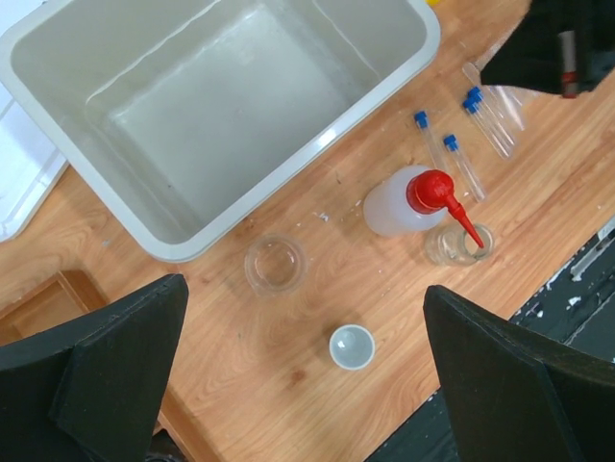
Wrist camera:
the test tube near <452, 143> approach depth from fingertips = 11.8 inches
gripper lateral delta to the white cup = 1.8 inches to the right
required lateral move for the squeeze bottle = right
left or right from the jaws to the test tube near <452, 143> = right
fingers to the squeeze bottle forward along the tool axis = 6.4 inches
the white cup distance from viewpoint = 16.7 inches
